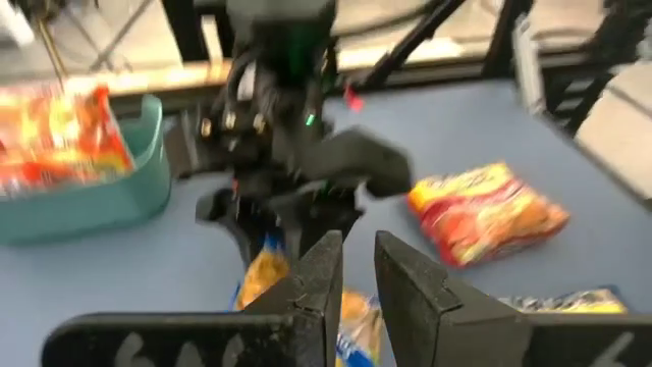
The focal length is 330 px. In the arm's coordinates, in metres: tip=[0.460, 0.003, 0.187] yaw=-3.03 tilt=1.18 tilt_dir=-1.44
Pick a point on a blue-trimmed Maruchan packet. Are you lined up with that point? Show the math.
Blue-trimmed Maruchan packet: at (596, 301)
Where the gripper would land if lowered vertically: below the image
Gap right in the image: about 0.197 m
Gap up in the image: about 0.064 m
Image right, in the arm's axes = (cos(yaw), sin(yaw)) = (cos(-3.03), sin(-3.03)) = (-0.994, -0.111)
Image up, in the arm's axes = (-sin(yaw), cos(yaw)) = (0.111, -0.994)
Move = gap right * image right + gap up * image up = 0.197 * (-0.994, -0.111) + 0.064 * (0.111, -0.994) = (-0.189, -0.085) m
Target = tip + move = (0.460, 0.003) + (-0.189, -0.085) = (0.271, -0.082) m
Distance to move = sqrt((-0.189)^2 + (-0.085)^2) = 0.207 m
Lined up (within 0.02 m)? 0.207 >= 0.02, so no
